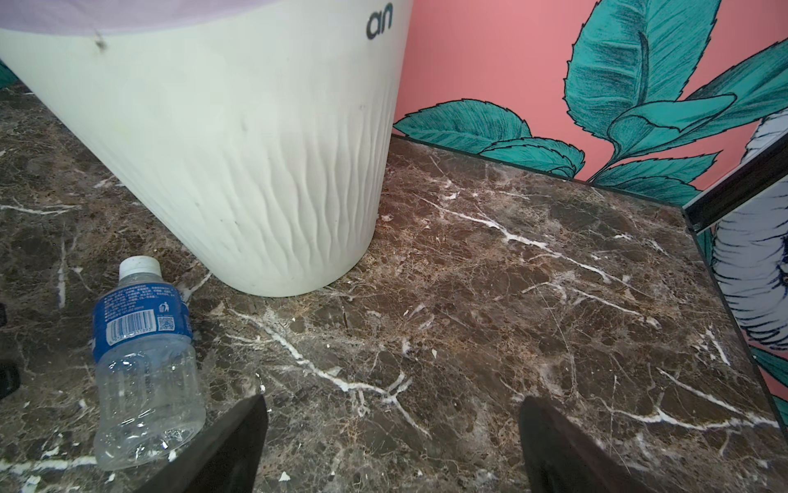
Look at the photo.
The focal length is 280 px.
The blue-labelled bottle near (152,401) sideways from the fingers: how far? Roughly is fine. Answer: 16 centimeters to the left.
How far forward along the gripper's axis does the blue-labelled bottle near (152,401) sit relative to the gripper's fingertips? Roughly is fine. Answer: 7 centimeters.
